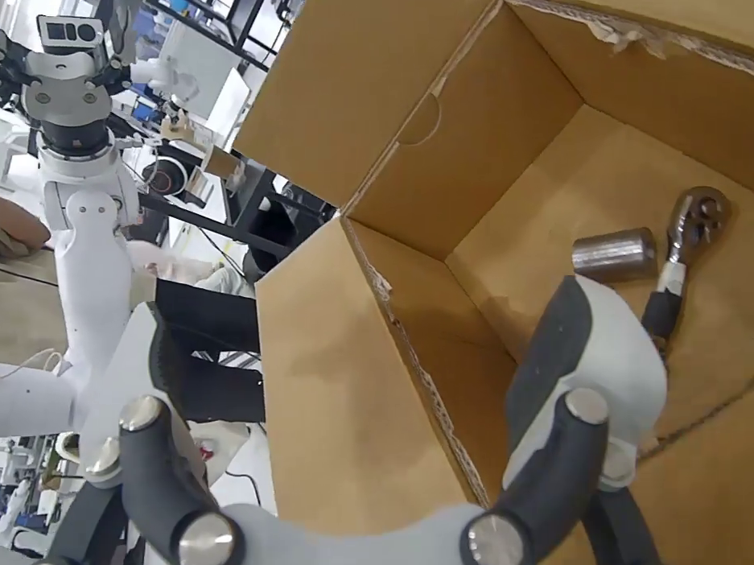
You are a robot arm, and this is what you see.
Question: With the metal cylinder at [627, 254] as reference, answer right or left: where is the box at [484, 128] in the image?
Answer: left

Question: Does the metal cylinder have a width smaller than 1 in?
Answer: no

